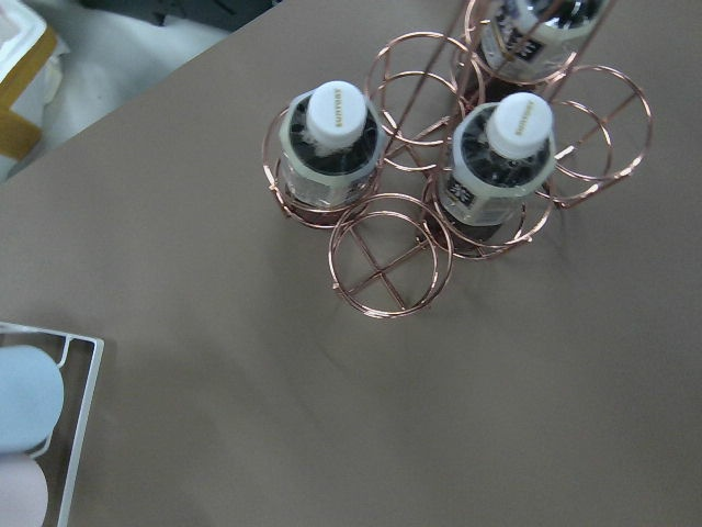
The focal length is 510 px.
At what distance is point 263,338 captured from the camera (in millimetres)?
447

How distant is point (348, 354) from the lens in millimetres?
446

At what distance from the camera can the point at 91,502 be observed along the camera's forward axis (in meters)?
0.43

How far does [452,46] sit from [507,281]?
22.6cm

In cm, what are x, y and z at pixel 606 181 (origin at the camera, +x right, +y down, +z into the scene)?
(23.3, -7.7, 46.6)

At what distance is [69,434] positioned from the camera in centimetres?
43.7

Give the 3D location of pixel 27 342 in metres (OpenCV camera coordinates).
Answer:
(-0.283, 0.066, 0.444)

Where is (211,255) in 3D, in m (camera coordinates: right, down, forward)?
(-0.126, -0.010, 0.457)

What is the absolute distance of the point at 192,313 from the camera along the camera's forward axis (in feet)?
1.48

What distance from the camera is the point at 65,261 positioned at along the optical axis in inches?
17.91

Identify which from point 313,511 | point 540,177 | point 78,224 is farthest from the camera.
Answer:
point 78,224

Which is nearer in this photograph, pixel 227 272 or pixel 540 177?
pixel 540 177

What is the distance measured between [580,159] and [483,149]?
8.05 inches

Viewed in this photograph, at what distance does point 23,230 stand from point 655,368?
57.5 cm

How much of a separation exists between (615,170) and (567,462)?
0.866ft

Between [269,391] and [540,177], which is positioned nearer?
[540,177]

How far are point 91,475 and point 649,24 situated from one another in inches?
25.80

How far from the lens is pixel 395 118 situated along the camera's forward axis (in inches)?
18.66

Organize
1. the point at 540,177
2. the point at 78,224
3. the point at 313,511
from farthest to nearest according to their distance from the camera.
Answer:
1. the point at 78,224
2. the point at 313,511
3. the point at 540,177

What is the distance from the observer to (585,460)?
43.5cm

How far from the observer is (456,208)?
37.4cm
